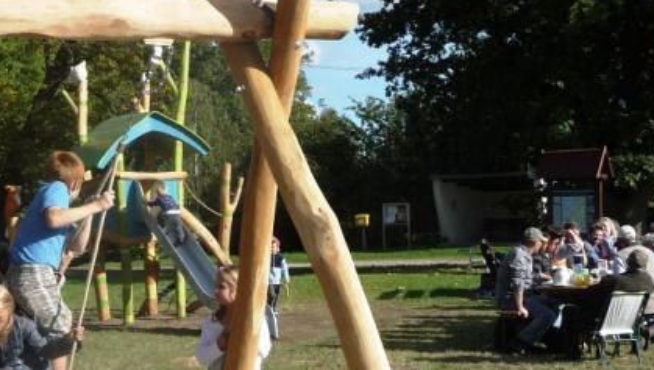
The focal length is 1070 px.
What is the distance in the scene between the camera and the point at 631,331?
10.9 metres

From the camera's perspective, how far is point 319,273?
4378 millimetres

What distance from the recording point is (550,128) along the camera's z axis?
24.0 metres

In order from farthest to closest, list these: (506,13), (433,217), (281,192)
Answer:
(433,217) > (506,13) > (281,192)

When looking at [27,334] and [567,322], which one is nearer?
[27,334]

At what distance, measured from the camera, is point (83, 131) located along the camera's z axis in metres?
13.9

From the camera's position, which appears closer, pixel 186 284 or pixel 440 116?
pixel 186 284

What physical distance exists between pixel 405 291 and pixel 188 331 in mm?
5464

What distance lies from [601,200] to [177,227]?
1056 centimetres

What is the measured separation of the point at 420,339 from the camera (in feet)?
40.3

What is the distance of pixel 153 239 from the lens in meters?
14.4

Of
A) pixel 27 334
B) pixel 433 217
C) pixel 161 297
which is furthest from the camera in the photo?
pixel 433 217

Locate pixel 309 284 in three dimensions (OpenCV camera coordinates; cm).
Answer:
(-34, 181, 1978)

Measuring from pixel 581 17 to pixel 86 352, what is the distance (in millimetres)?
14302

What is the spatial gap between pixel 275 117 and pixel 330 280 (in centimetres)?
80

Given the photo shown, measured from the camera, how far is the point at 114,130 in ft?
41.2

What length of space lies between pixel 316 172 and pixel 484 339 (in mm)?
27624

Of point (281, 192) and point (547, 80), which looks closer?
point (281, 192)

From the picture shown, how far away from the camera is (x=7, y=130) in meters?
22.7

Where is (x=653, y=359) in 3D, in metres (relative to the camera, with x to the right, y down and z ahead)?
(3.00, 1.62, 10.72)

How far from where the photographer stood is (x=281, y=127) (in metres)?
4.58

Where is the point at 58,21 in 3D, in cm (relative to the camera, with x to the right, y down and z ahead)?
(-111, -68, 435)

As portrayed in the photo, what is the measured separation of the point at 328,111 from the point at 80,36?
43477 millimetres
